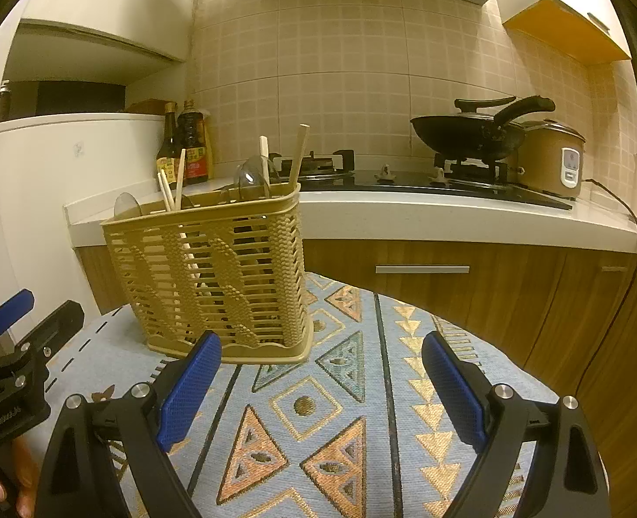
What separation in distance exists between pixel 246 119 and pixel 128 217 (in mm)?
751

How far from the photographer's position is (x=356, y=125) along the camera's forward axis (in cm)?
80.2

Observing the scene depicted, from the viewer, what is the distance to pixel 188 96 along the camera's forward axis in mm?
794

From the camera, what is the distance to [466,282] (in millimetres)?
364

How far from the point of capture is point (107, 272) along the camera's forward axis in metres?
0.428

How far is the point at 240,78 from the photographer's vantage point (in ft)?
2.505

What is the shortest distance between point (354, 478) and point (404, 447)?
0.134 feet

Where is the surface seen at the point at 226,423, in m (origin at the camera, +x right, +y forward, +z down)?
(-0.070, 0.168, 0.124)

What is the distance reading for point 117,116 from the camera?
1.593 ft

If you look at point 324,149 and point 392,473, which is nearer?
point 392,473

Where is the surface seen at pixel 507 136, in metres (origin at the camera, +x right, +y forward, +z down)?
(0.402, 0.428, -0.265)

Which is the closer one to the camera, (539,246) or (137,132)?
(539,246)

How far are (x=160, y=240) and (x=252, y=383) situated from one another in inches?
5.44

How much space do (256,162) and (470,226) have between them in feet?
0.908

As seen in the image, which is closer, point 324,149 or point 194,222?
point 194,222

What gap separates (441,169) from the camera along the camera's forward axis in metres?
0.413

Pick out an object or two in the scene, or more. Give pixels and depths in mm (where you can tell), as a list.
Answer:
- tan slatted utensil basket [220, 281]: 193 mm
- black wok [468, 137]: 471 mm
- rice cooker [551, 159]
- round table [324, 417]: 174 mm

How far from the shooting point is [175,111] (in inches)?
25.55
